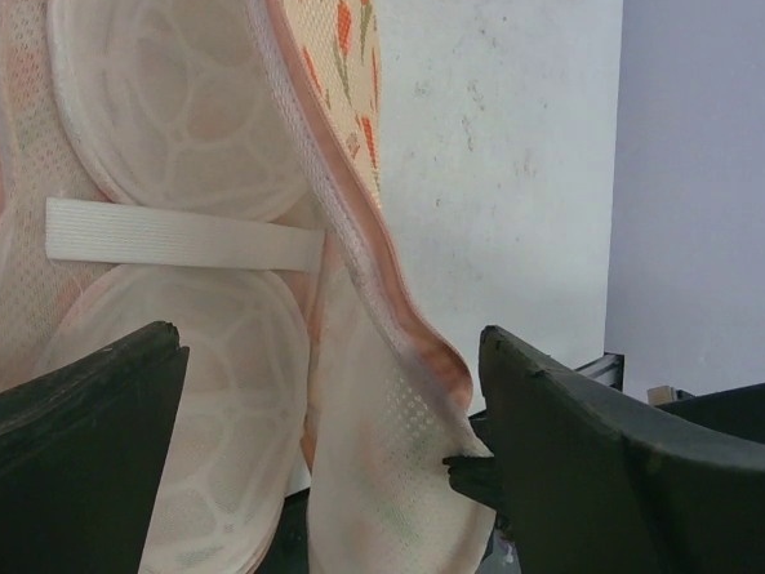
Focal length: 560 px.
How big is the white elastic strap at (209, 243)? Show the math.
Actual size: about 13.4 cm
Opposite edges: (45, 228), (320, 254)
Apparent size = sqrt((320 - 45)^2 + (254 - 228)^2) = 276 px
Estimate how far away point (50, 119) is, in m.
0.21
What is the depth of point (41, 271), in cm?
21.4
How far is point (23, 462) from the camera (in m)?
0.08
